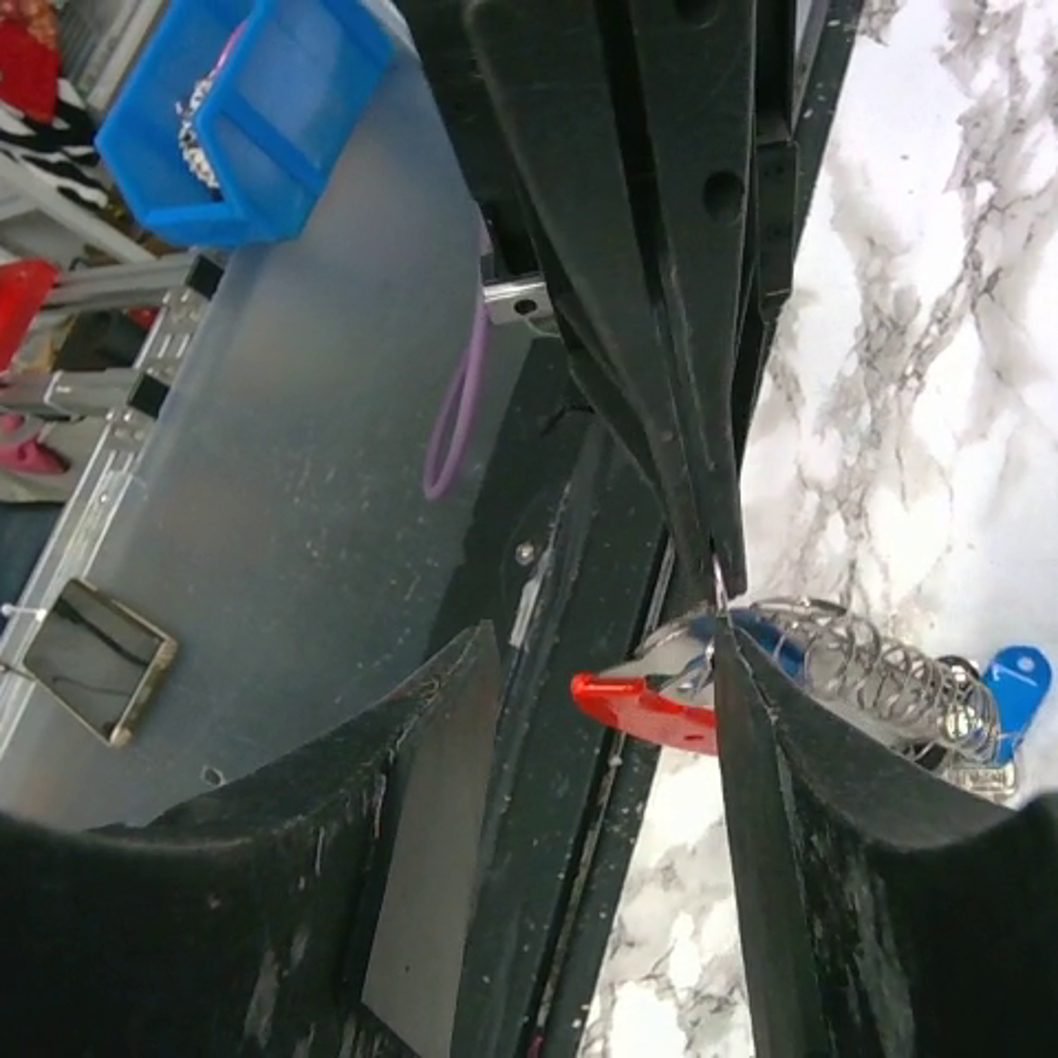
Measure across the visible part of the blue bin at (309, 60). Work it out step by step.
Physical size ≈ 18.5 cm
Edges: (141, 57), (336, 160)
Size in the image = √((336 − 141)² + (160 − 57)²) = 221 px
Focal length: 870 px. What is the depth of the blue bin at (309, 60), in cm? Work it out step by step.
Depth = focal length × physical size / size in the image = 870 × 18.5 / 221 = 72.8 cm
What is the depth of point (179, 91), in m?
0.727
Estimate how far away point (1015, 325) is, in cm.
37.7
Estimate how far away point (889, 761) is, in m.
0.090
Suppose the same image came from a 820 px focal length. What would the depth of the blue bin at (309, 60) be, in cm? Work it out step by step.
Depth = focal length × physical size / size in the image = 820 × 18.5 / 221 = 68.6 cm
